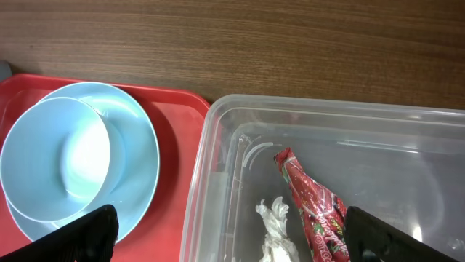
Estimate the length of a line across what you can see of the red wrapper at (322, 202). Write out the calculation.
True size ≈ 3.8 cm
Opposite edges: (299, 212), (338, 197)
Size in pixels = √((338 - 299)² + (212 - 197)²) = 42 px
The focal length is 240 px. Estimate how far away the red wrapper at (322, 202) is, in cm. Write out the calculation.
Depth = focal length × true size / size in pixels = 240 × 3.8 / 42 = 21.7 cm
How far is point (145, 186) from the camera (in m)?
0.245
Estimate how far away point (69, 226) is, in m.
0.071
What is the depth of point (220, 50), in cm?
27.4
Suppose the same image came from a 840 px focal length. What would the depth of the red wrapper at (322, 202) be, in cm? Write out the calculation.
Depth = focal length × true size / size in pixels = 840 × 3.8 / 42 = 76.0 cm
